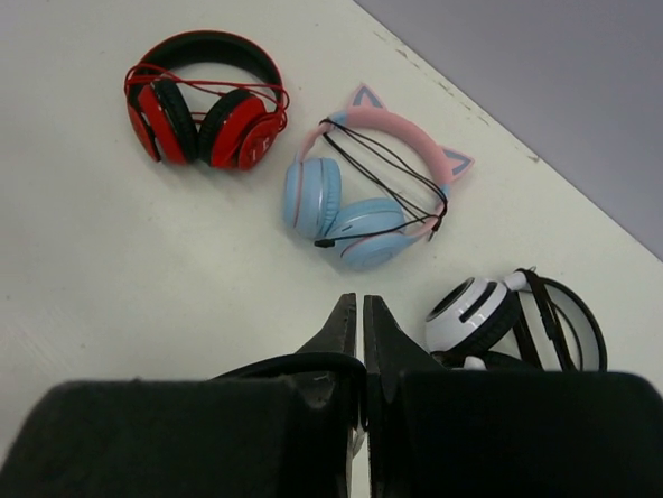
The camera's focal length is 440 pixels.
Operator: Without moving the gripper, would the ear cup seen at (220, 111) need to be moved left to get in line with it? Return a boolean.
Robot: false
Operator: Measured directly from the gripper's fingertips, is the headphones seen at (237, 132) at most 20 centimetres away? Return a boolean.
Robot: false
